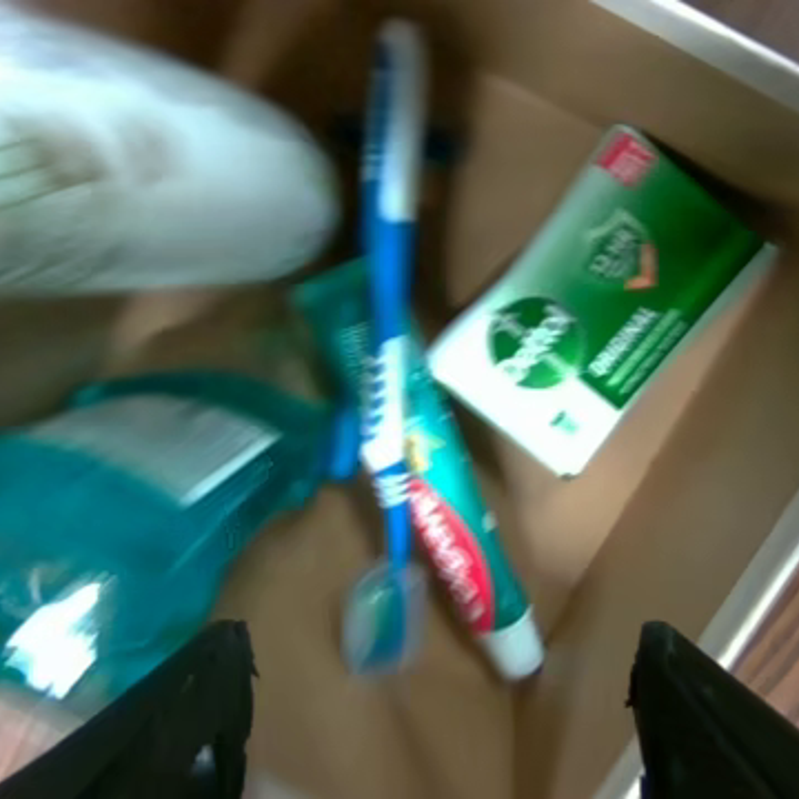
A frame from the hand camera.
### what depth is the blue toothbrush at
232 mm.

### In which lateral direction, left or right, does the blue toothbrush sit relative to the gripper?
Left.

### Say how far the tool tip is from the teal toothpaste tube.
123 mm.

